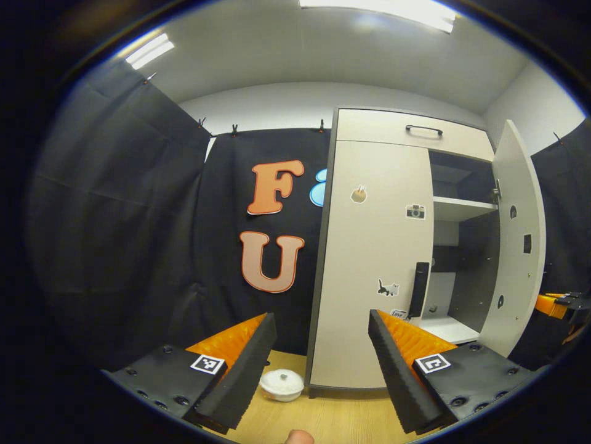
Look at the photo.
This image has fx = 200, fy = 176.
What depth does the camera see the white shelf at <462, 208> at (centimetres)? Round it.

42

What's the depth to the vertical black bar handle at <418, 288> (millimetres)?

337

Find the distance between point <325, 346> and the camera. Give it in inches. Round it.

16

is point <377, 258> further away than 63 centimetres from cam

No

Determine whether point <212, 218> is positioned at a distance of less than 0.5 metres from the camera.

No

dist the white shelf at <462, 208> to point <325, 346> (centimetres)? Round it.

58

